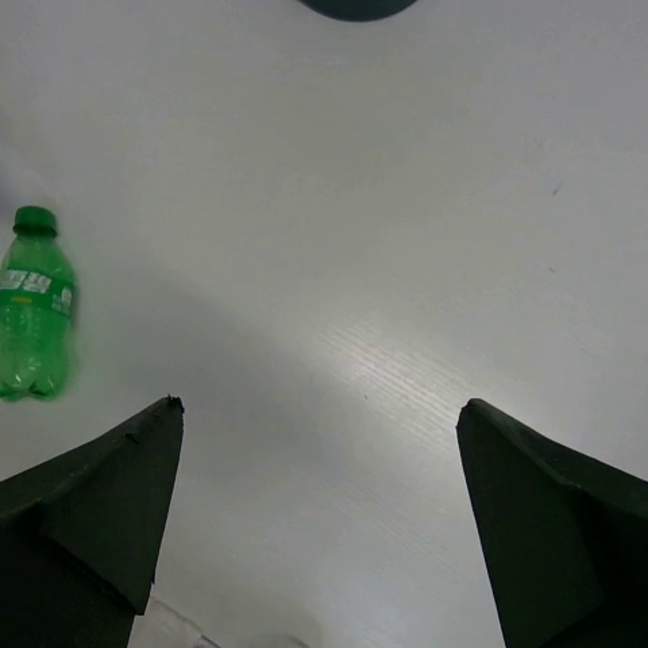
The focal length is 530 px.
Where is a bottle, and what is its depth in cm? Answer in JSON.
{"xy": [24, 361], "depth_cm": 39.6}
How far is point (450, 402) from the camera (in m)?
0.449
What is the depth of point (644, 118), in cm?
46.9
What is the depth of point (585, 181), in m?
0.464
